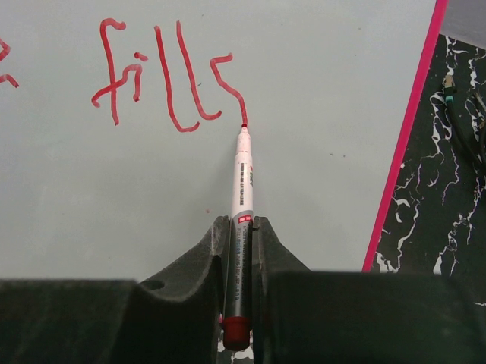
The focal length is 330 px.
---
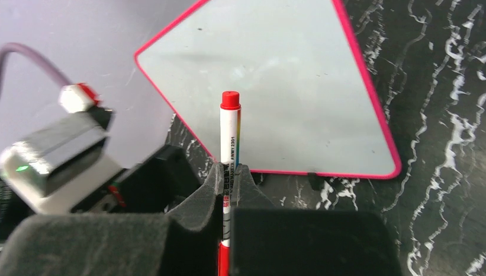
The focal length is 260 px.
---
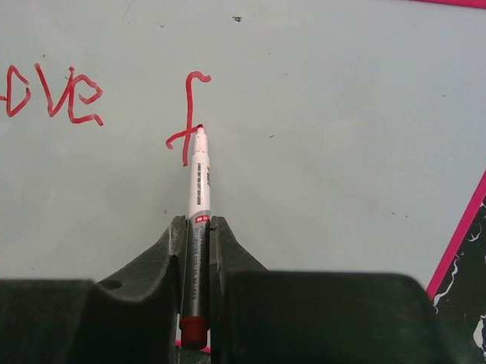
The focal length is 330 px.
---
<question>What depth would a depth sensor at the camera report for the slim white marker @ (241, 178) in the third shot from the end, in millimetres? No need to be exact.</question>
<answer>161</answer>
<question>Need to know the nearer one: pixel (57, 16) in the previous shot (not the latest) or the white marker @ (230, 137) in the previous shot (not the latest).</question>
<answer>white marker @ (230, 137) in the previous shot (not the latest)</answer>
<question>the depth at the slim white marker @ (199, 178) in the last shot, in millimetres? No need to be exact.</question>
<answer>160</answer>
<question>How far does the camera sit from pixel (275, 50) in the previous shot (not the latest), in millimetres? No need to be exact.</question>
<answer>276</answer>
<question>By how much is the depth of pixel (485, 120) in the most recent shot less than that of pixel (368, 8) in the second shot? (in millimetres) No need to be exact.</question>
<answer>212</answer>
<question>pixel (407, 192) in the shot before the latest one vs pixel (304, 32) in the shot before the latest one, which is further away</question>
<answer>pixel (407, 192) in the shot before the latest one</answer>
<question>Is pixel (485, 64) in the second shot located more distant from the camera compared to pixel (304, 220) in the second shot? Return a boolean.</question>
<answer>True</answer>
